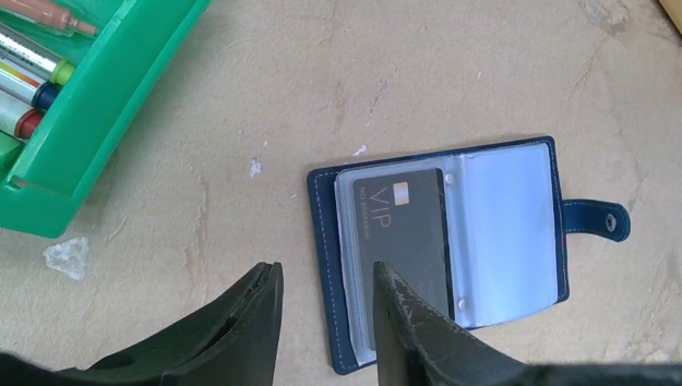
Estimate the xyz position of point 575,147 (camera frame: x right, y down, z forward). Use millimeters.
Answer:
(150, -29, 295)

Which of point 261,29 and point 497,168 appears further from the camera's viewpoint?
point 497,168

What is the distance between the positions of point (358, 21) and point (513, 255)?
15.3 centimetres

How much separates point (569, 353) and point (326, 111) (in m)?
0.22

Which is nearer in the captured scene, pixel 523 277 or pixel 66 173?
pixel 66 173

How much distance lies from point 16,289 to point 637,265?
0.36 meters

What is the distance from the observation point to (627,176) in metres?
0.32

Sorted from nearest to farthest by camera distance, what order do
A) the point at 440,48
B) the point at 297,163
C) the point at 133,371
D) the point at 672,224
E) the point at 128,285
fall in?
the point at 133,371, the point at 128,285, the point at 297,163, the point at 440,48, the point at 672,224

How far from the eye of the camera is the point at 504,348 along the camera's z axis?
27.9 cm

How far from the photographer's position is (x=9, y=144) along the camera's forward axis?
17.5cm

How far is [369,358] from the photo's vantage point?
0.23 meters

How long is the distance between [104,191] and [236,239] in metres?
0.06

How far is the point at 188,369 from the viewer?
2.60 inches

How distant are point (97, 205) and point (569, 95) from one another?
0.891ft

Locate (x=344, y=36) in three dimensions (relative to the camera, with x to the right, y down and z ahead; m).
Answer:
(0.002, -0.078, 0.234)

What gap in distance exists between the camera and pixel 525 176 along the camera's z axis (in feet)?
0.87

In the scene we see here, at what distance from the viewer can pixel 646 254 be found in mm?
324

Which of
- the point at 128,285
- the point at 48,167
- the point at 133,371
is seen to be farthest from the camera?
the point at 128,285

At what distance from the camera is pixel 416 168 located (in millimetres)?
238

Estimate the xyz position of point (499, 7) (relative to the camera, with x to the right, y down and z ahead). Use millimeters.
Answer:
(92, -108, 270)

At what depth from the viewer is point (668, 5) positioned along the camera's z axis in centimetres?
31.1

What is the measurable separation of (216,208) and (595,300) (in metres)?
0.25

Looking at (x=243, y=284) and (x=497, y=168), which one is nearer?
(x=243, y=284)
